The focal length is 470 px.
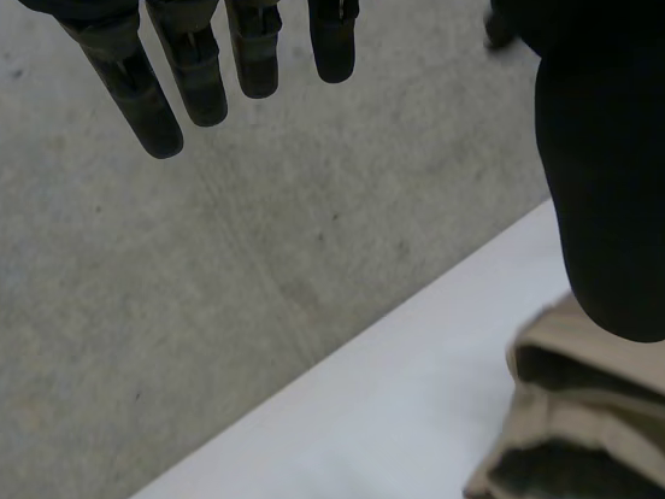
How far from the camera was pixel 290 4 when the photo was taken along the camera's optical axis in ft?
2.266

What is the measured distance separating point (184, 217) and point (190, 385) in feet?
0.705

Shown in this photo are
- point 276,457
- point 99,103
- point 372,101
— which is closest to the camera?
point 276,457

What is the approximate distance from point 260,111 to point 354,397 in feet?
1.324

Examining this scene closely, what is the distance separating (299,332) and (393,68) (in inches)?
17.23

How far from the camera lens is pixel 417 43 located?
77.6 cm

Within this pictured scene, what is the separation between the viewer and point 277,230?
26.11 inches

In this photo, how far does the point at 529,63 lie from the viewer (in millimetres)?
877

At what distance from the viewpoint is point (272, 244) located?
66.0 cm

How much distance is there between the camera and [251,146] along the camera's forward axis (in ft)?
2.151

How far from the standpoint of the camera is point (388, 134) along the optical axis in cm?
74.4

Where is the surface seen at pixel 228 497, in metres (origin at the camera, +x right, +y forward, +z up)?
(-0.099, 0.442, -0.235)

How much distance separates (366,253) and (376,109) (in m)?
0.226

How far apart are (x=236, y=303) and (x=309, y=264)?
0.379 feet

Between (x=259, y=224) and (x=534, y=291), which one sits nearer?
(x=534, y=291)

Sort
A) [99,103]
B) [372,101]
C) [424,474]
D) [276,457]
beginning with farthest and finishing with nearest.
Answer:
1. [372,101]
2. [99,103]
3. [276,457]
4. [424,474]

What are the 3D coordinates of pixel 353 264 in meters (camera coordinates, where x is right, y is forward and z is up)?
(0.032, 0.706, -0.023)

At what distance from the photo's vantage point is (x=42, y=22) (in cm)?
56.5

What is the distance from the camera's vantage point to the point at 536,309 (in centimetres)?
48.3

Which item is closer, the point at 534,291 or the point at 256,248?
the point at 534,291

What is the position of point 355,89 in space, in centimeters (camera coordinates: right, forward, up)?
(3.6, 72.5, 24.3)

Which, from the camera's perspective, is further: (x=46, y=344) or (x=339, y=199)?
(x=339, y=199)

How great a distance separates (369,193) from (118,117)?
35.3cm
